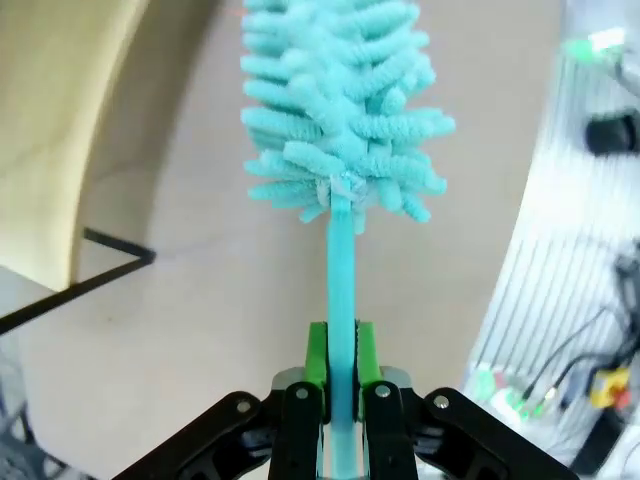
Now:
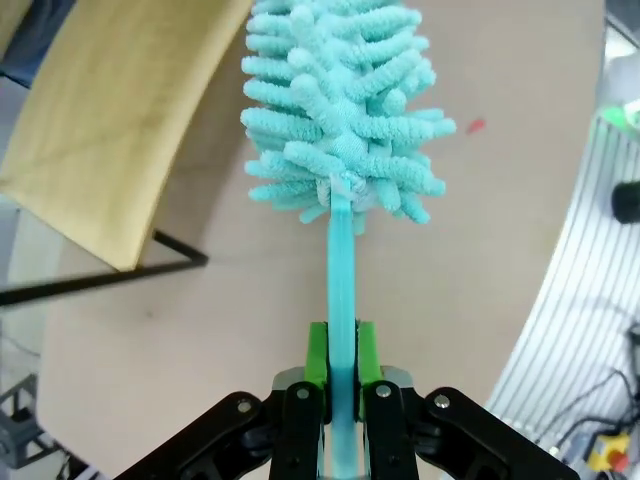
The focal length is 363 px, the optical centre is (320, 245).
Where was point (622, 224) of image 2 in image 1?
[596, 156]
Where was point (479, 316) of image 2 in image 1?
[452, 272]
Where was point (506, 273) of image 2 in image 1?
[476, 223]
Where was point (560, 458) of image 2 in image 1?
[559, 400]
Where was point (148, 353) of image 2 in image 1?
[118, 360]
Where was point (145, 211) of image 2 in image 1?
[66, 228]
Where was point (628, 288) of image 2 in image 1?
[609, 221]
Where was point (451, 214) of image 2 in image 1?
hidden
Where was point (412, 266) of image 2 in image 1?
[372, 229]
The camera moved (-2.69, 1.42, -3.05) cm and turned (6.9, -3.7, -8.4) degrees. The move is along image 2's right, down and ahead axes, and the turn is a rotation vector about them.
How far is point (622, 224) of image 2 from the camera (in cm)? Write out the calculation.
Match in image 1: (596, 156)
Lens distortion: too large to triangulate
Depth ≈ 51.7 cm
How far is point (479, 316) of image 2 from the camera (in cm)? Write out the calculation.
Match in image 1: (452, 272)
Lens distortion: too large to triangulate
Depth ≈ 39.5 cm
